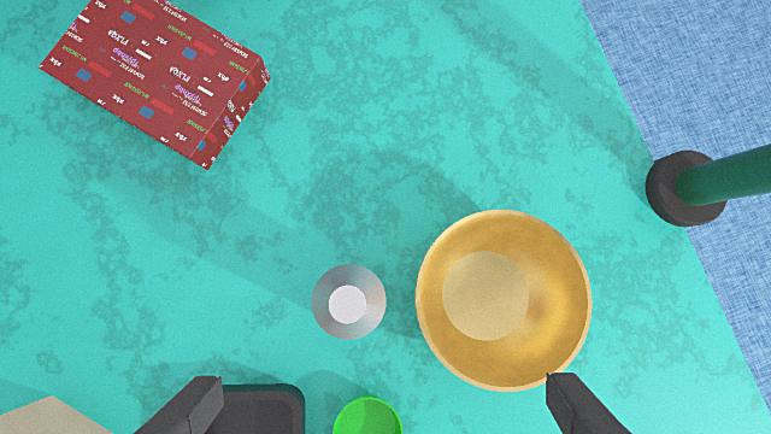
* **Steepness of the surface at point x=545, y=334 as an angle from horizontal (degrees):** 54
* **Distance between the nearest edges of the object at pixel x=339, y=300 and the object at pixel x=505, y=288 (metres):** 0.030
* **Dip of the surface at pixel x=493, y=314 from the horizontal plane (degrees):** 0
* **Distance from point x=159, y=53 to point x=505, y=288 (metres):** 0.452
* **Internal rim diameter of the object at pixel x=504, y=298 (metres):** 0.166
